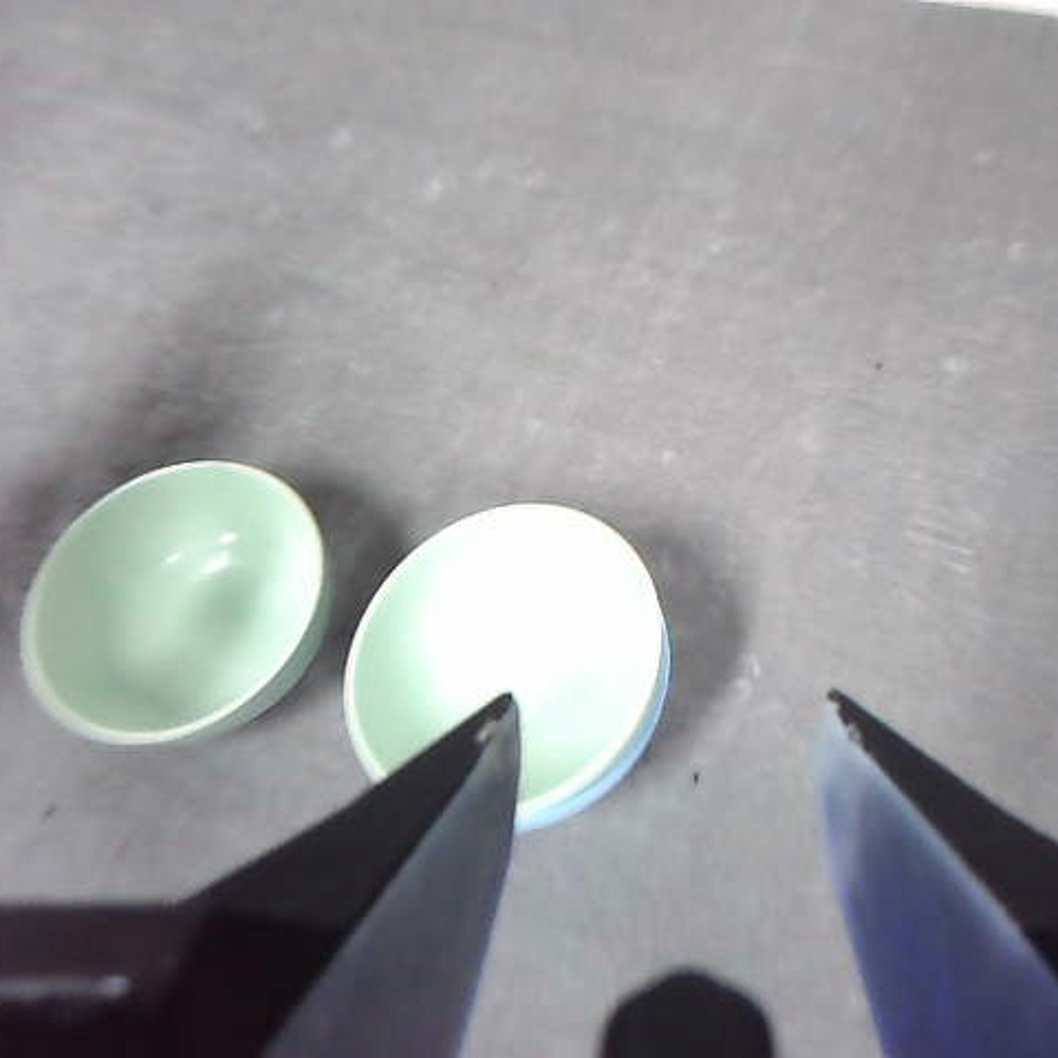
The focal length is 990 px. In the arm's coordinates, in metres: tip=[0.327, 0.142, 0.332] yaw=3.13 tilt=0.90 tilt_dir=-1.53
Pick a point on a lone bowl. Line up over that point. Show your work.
Lone bowl: pixel (173, 598)
Where the gripper would land: (710, 978)
Offset right in the image ≈ -0.265 m
Offset up in the image ≈ 0.170 m
Image right, in the arm's axes = (cos(yaw), sin(yaw)) = (cos(3.13), sin(3.13)) = (-1.000, 0.012)
Image up, in the arm's axes = (-sin(yaw), cos(yaw)) = (-0.012, -1.000)
Move = offset right × image right + offset up × image up = -0.265 × (-1.000, 0.012) + 0.170 × (-0.012, -1.000) = (0.263, -0.173) m
New position = tip + move = (0.327, 0.142) + (0.263, -0.173) = (0.590, -0.031) m
Length of the move = √(0.263² + (-0.173)²) = 0.315 m
Lined up before moving (within 0.02 m)? 0.315 ≥ 0.02, so no
